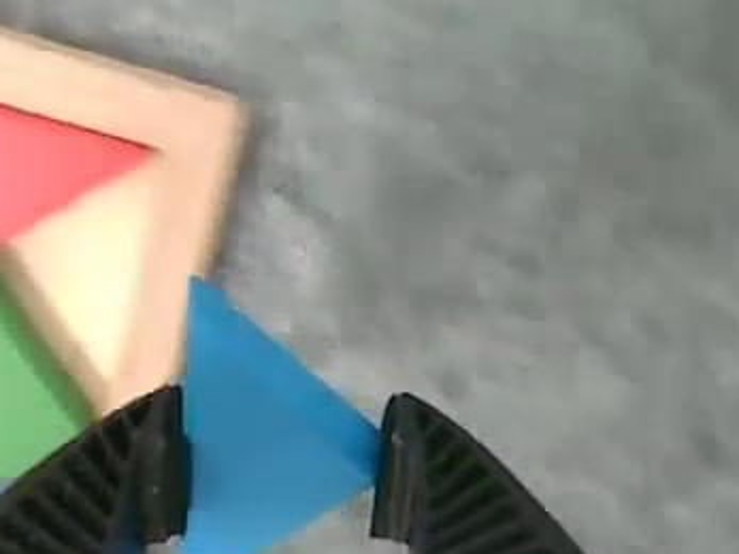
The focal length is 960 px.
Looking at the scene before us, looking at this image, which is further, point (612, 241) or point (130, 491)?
point (612, 241)

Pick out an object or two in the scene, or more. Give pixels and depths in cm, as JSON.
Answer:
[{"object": "blue triangle", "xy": [263, 433], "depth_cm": 12.0}]

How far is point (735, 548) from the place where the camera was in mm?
195

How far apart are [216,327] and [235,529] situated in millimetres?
30

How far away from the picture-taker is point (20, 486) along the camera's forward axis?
103 mm

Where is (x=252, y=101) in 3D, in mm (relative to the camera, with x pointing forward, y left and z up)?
(157, 19, 29)

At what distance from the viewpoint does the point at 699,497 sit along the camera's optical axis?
190 millimetres

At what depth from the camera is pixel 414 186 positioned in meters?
0.17

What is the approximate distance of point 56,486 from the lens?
10.4 centimetres

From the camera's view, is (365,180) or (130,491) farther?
(365,180)

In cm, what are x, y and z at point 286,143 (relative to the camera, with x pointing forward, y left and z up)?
(16.0, 1.4, 2.2)

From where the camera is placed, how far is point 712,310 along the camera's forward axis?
17.8cm

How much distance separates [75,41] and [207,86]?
2.2cm

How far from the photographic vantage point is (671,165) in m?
0.17

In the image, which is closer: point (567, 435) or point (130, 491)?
point (130, 491)

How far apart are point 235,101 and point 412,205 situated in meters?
0.04

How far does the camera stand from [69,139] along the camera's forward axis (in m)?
0.15

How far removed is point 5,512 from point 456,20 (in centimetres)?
10.3
